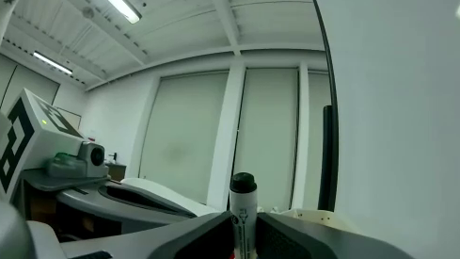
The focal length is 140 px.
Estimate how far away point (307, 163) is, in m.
1.48
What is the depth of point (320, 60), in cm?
158.4
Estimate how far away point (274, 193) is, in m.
1.61
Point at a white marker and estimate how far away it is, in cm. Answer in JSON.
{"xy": [242, 188], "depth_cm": 8.0}
